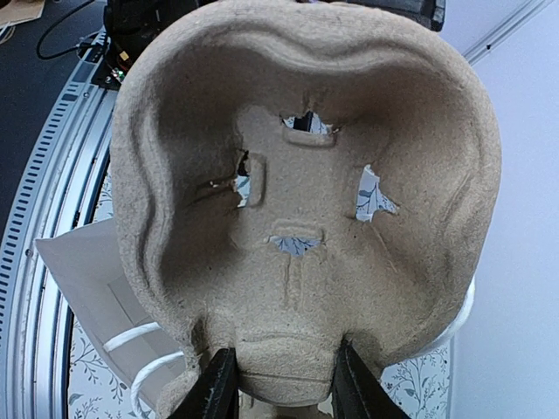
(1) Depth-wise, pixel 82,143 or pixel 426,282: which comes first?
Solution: pixel 426,282
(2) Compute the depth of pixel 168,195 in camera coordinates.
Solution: 7.1 cm
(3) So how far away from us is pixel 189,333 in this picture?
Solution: 8.0 cm
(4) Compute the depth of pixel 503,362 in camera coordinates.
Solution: 42.4 cm
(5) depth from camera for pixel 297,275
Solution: 9.9 cm
